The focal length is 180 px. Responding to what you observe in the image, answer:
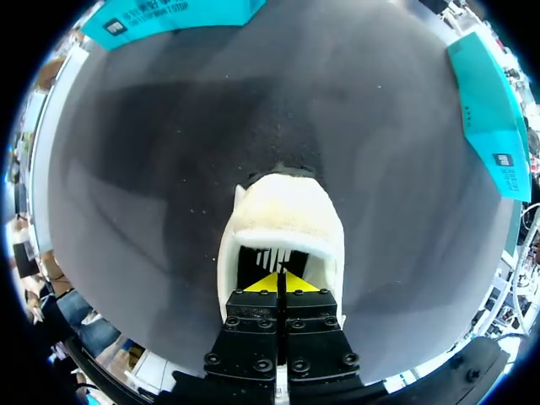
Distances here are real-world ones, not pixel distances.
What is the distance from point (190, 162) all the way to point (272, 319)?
17.0cm

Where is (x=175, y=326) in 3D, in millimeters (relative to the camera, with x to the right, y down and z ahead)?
(-173, 193, 202)

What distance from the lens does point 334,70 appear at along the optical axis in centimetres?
16.0

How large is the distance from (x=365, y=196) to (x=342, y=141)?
0.07 metres

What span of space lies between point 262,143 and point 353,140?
0.10 m

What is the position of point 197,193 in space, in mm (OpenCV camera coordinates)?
(-90, -15, 175)

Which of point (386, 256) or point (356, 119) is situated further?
point (386, 256)

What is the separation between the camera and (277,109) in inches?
6.53

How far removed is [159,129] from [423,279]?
17.51 inches

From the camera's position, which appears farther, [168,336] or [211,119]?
[168,336]

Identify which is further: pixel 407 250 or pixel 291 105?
pixel 407 250

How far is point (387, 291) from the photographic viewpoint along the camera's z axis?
0.675 ft

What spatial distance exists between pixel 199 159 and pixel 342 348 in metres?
0.20

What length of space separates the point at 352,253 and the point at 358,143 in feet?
0.41

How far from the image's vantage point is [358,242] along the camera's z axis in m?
0.19

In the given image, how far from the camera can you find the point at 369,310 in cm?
20.9

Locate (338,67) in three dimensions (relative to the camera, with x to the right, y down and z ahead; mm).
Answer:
(69, -171, 159)

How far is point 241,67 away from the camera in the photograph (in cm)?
15.5

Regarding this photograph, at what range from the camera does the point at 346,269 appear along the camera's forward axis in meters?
0.20

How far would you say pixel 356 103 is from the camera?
0.549ft

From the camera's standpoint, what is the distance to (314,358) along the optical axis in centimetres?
4.6
